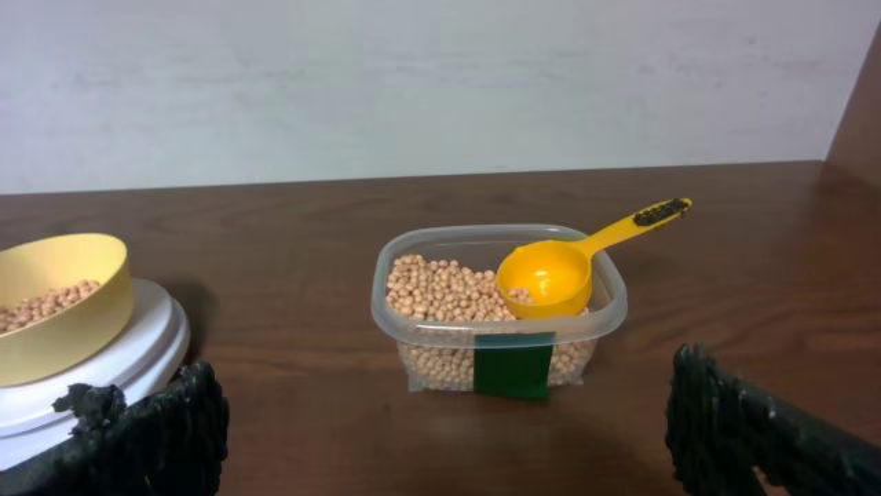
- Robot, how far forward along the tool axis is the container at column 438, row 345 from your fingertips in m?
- About 0.134 m
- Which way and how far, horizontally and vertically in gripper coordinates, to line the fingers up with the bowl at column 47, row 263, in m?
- Left: 0.289 m / down: 0.077 m
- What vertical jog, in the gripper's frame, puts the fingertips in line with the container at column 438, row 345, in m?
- Down: 0.084 m
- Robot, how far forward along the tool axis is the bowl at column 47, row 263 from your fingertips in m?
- About 0.218 m
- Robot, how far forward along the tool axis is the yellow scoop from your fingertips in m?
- About 0.222 m
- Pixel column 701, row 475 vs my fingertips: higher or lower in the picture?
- Lower
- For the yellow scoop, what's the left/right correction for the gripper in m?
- Right: 0.079 m
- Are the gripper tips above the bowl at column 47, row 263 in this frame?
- No
